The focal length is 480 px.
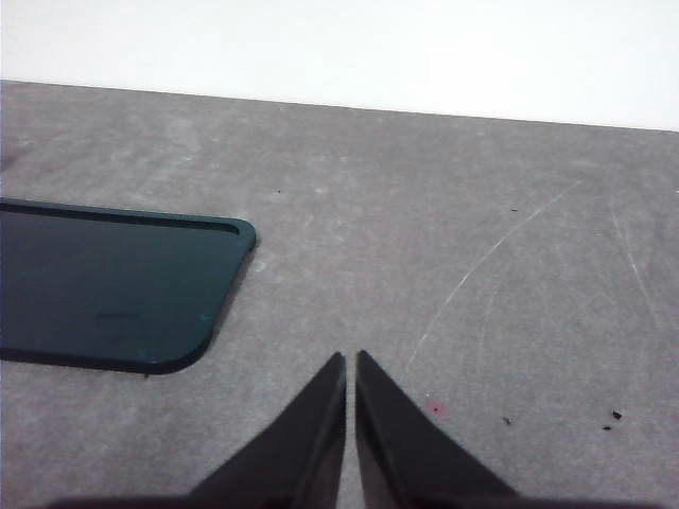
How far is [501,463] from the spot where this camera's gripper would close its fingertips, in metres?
0.148

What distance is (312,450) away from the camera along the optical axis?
0.078 m

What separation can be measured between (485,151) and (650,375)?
35.8cm

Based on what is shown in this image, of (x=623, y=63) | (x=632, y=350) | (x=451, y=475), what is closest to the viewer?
(x=451, y=475)

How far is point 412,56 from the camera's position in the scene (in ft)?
2.133

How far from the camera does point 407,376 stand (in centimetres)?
27.3

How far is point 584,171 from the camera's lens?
54.6 cm

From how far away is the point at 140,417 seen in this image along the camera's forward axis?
0.791ft

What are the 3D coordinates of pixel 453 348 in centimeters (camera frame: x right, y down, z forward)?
(6.5, 5.9, 29.5)

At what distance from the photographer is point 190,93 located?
2.289 ft

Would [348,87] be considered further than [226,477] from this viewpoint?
Yes

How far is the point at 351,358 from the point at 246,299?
3.43 inches

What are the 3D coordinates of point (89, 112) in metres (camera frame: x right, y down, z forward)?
(-0.328, -0.179, 0.612)

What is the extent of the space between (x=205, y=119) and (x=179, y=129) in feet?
0.163

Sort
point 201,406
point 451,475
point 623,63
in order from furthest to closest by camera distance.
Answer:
point 623,63
point 201,406
point 451,475

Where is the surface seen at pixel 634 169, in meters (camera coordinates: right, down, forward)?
(0.335, -0.098, 0.561)

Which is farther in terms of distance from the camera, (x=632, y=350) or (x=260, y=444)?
(x=632, y=350)

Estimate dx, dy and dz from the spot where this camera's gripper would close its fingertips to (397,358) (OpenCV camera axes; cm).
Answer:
(2.8, 3.4, 16.2)

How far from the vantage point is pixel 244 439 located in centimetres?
23.4

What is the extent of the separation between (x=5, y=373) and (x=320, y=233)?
23.0cm

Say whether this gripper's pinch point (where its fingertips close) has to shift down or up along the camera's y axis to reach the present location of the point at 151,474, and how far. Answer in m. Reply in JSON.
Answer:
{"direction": "down", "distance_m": 0.070}

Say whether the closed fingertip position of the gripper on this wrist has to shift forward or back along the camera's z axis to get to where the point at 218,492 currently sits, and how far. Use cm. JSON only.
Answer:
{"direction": "back", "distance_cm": 5.6}

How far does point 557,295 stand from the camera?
348mm

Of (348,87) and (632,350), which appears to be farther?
(348,87)

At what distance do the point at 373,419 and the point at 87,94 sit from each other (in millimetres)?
738

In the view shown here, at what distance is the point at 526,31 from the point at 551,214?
30.8cm

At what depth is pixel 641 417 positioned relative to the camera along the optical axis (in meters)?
0.259
